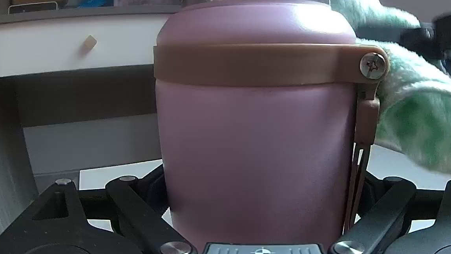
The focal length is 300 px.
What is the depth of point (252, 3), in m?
0.082
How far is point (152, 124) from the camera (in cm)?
125.8
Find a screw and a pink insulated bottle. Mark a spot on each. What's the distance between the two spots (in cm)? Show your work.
Screw: pixel (373, 64), depth ≈ 8.5 cm
Pink insulated bottle: pixel (263, 75), depth ≈ 7.6 cm
Gap across the image ≈ 3.3 cm
Depth gap = 8.5 − 7.6 = 0.9 cm
Straight-line distance = √(gap across the image² + depth gap²) = √(3.3² + 0.9²) = 3.4 cm
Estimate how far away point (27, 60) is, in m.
0.526
